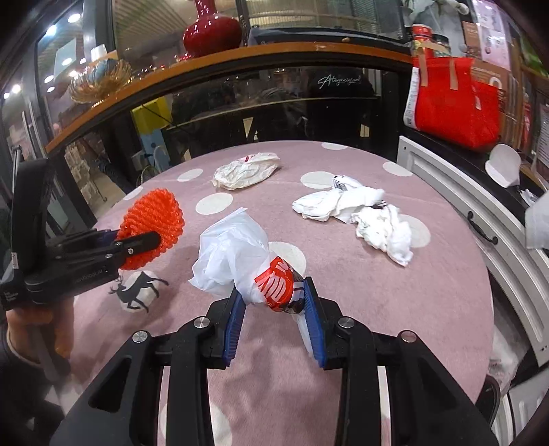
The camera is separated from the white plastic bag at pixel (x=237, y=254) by 0.11 m.
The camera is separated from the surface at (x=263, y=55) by 0.38 m.
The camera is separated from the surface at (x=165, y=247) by 0.19 m.
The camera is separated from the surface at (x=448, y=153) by 0.38 m.
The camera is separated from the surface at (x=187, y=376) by 0.05 m.
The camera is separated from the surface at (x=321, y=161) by 0.44 m.
